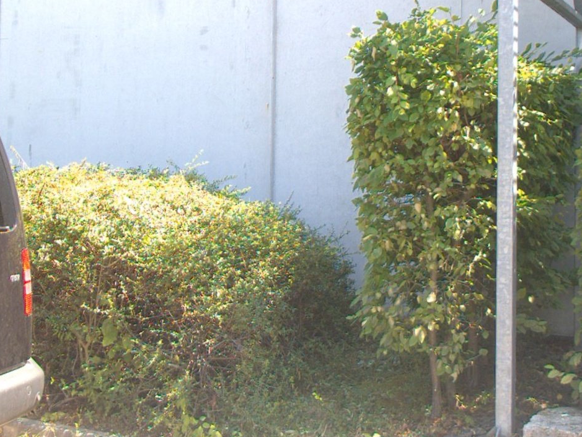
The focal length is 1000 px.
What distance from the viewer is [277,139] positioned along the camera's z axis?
7839 millimetres

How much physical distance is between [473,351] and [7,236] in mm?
2453

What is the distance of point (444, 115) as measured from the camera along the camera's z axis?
15.9 feet

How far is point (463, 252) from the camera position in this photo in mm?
5103

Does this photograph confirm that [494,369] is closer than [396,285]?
No

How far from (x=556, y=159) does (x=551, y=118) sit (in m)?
0.36

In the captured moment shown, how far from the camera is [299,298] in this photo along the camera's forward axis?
21.0 feet

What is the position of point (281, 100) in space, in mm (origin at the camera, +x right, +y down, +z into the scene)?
(-79, -875, 7817)

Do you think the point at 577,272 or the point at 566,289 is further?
the point at 577,272

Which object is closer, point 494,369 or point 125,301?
point 125,301

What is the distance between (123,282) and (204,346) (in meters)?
0.57

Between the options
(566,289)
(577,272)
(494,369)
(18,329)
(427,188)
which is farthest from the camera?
(577,272)

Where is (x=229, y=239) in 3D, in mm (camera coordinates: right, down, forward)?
(-344, 115, 5619)

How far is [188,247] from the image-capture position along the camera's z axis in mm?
5308

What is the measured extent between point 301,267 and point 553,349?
1.84 meters

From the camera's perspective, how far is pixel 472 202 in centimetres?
531

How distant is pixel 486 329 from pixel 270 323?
3.83ft

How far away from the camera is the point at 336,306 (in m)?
6.80

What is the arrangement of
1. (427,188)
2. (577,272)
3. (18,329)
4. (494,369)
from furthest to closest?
(577,272), (494,369), (427,188), (18,329)

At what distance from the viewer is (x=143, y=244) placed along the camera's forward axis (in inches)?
213

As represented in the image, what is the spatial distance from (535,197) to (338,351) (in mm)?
1477

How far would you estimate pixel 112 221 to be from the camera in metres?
5.49

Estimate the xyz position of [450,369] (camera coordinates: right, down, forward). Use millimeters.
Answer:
(777, 700, 4975)
